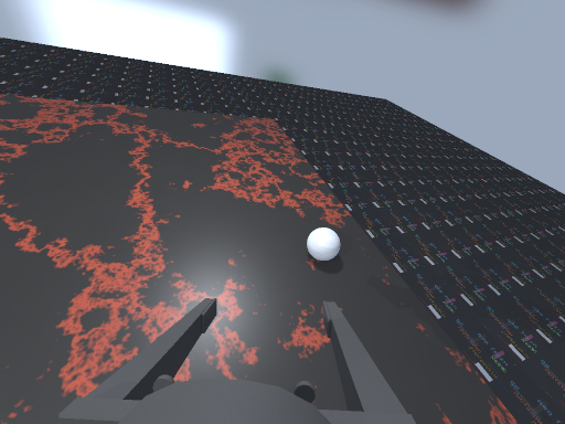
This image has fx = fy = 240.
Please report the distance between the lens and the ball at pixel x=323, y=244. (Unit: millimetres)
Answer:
roughly 444 mm
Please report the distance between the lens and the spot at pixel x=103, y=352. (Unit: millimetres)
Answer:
roughly 294 mm
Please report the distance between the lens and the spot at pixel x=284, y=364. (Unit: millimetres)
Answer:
roughly 327 mm
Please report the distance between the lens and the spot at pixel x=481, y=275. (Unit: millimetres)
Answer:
roughly 1538 mm
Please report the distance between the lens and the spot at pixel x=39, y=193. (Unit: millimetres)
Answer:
roughly 459 mm
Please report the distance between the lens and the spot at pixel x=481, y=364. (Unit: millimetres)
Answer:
roughly 1070 mm
